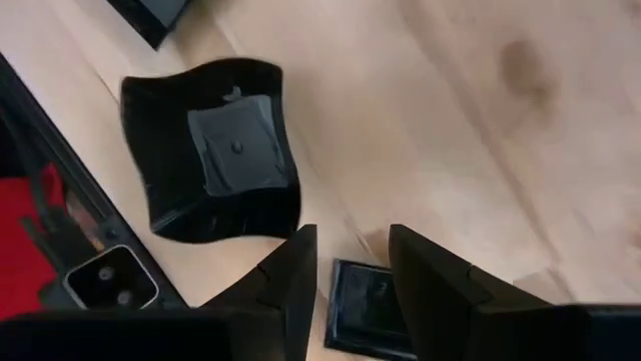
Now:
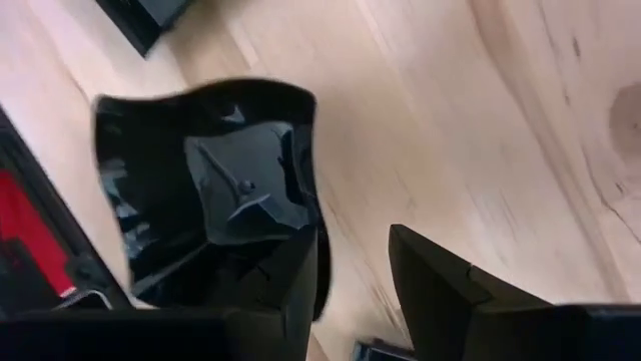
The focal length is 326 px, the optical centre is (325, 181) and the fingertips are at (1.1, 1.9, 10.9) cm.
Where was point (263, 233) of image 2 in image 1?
[251, 185]
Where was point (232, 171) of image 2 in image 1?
[226, 138]
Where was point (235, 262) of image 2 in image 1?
[230, 208]
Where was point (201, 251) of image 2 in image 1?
[203, 201]
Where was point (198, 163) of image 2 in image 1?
[199, 132]
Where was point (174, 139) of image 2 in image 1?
[180, 113]
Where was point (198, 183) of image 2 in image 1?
[199, 147]
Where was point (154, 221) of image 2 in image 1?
[167, 178]
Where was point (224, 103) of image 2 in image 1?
[216, 80]
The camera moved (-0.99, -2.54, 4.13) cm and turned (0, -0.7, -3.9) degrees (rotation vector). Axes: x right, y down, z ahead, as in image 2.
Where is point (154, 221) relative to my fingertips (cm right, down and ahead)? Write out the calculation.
In image 1: (167, 178)
Lens distortion: small
With the camera's turn undone = (167, 178) rotated by (0, 0.7, 3.9) degrees = (172, 167)
Shift in y = 167 − 221 = -54 px
Pixels from centre = 167 − 181 = -14 px
Depth = (focal length × move down − pixels from centre × move ahead) ÷ shift = (326 × (-2.54) − (-14) × 4.13) ÷ (-54) = (-828.04 − (-57.82)) ÷ (-54) = -770.22 ÷ (-54) = 14.3 cm
Right of the camera = (x − centre x) × depth ÷ focal length = (154 − 325) × 14.3 ÷ 326 = -7.5 cm
Down from the camera = (y − centre y) × depth ÷ focal length = (221 − 181) × 14.3 ÷ 326 = 1.8 cm
From the fingertips = (right, down, depth) − fingertips = (-7.5, 1.8, 14.3) − (1.1, 1.9, 10.9) = (-8.6, -0.1, 3.4) cm
Would the fingertips close on that exact spot? no
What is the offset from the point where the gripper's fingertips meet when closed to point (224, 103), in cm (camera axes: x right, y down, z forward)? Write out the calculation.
In image 1: (216, 80)
Lens distortion: small
With the camera's turn undone = (216, 80) rotated by (0, 0.7, 3.9) degrees = (227, 73)
Shift in y = 73 − 103 = -30 px
Pixels from centre = 73 − 181 = -108 px
Depth = (focal length × move down − pixels from centre × move ahead) ÷ shift = (326 × (-2.54) − (-108) × 4.13) ÷ (-30) = (-828.04 − (-446.04)) ÷ (-30) = -382 ÷ (-30) = 12.7 cm
Right of the camera = (x − centre x) × depth ÷ focal length = (224 − 325) × 12.7 ÷ 326 = -3.9 cm
Down from the camera = (y − centre y) × depth ÷ focal length = (103 − 181) × 12.7 ÷ 326 = -3.0 cm
From the fingertips = (right, down, depth) − fingertips = (-3.9, -3.0, 12.7) − (1.1, 1.9, 10.9) = (-5.0, -4.9, 1.8) cm
Would the fingertips close on that exact spot? no
